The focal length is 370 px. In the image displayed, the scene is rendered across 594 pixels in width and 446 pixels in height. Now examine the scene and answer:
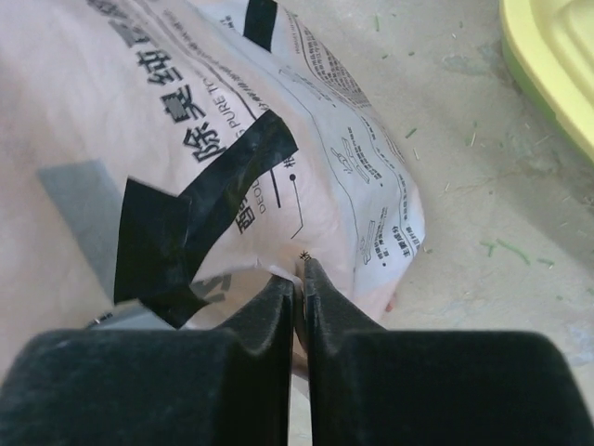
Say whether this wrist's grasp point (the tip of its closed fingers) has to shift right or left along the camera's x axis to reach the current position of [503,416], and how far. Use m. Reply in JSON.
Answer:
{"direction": "right", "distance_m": 0.018}

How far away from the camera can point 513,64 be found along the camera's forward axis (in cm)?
25.0

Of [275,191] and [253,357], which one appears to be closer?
[253,357]

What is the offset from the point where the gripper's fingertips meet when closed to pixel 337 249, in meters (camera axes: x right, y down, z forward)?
(0.016, -0.006, 0.011)

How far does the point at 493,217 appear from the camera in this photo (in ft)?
0.93

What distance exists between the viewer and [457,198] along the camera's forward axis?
0.29 m

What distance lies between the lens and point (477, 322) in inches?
11.39

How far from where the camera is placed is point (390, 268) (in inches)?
8.02

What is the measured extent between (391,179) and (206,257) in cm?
11.3

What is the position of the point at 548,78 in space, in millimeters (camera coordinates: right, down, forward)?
(129, -79, 190)

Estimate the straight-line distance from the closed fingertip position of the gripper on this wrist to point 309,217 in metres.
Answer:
0.02

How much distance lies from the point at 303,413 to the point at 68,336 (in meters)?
0.33

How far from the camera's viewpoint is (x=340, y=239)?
161mm

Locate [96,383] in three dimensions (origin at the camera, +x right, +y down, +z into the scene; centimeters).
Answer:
(-1.8, 1.4, 3.2)

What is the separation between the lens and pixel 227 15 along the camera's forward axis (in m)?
0.18

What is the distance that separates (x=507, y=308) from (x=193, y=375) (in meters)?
0.31

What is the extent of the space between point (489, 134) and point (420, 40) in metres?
0.09

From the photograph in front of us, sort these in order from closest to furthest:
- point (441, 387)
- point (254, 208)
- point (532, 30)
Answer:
point (441, 387) < point (254, 208) < point (532, 30)

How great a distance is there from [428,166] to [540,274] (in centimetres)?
11.9

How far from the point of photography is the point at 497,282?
0.28 meters

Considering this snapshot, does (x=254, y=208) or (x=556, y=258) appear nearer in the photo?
(x=254, y=208)

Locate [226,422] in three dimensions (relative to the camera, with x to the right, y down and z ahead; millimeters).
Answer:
(-7, 18, 34)

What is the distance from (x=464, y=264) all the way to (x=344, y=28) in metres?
0.21

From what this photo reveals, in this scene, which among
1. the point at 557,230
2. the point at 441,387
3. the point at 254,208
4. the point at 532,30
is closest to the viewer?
the point at 441,387

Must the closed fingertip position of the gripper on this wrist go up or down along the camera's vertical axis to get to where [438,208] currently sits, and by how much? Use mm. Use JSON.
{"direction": "up", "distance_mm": 31}

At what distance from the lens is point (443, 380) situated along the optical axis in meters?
0.03

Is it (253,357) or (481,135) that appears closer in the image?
(253,357)
